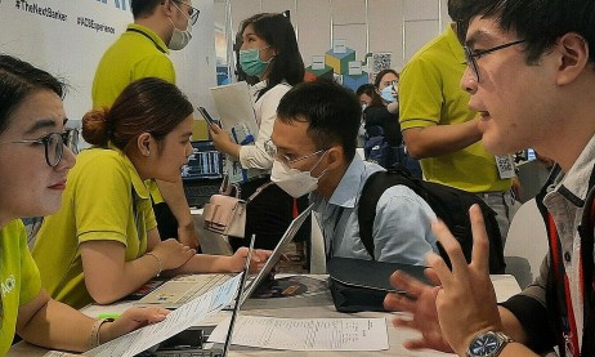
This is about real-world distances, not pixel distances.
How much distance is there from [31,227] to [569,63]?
1.98 meters

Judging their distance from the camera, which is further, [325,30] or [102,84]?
[325,30]

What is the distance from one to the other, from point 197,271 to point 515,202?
56.1 inches

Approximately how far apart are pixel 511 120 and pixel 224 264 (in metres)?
1.44

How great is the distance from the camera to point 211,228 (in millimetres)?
2769

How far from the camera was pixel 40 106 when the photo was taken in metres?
1.49

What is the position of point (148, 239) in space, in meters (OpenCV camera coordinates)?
(-0.48, 0.20, 2.55)

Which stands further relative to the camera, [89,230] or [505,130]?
[89,230]

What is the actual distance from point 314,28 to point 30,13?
307 inches

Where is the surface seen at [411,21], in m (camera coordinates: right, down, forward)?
(1.46, -2.02, 10.30)

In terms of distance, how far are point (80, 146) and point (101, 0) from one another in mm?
725

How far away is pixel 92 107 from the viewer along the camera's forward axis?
11.4 ft

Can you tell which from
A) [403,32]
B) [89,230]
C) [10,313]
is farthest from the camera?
[403,32]

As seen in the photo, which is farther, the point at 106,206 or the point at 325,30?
the point at 325,30

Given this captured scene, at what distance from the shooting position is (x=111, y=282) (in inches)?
80.3

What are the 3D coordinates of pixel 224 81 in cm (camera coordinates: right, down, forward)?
(-60, -79, 650)

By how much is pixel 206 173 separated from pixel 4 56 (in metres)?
3.27

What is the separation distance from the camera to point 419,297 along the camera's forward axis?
143 centimetres

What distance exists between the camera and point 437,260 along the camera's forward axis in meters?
1.12

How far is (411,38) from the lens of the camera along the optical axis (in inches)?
404

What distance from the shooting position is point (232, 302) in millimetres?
1248

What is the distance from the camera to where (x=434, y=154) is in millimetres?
2768

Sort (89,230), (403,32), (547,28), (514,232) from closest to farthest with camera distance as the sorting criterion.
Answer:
(547,28)
(89,230)
(514,232)
(403,32)
